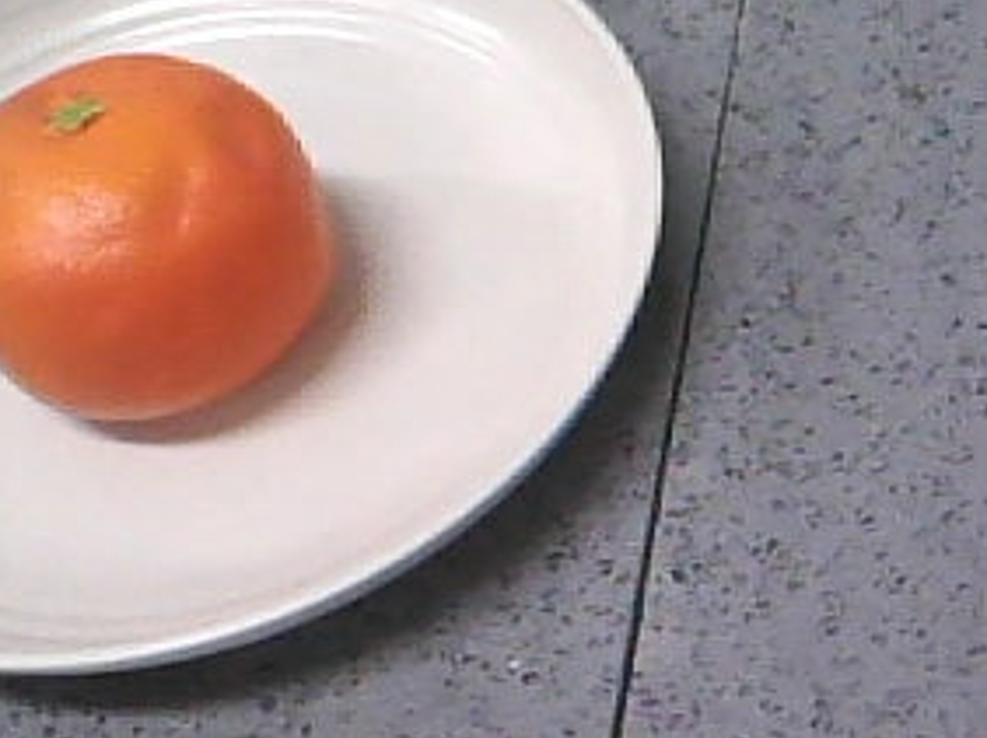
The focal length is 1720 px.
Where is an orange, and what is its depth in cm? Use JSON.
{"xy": [131, 225], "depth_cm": 30.9}
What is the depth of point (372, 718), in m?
0.306
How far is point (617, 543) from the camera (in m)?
0.325
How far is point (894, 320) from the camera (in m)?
0.353
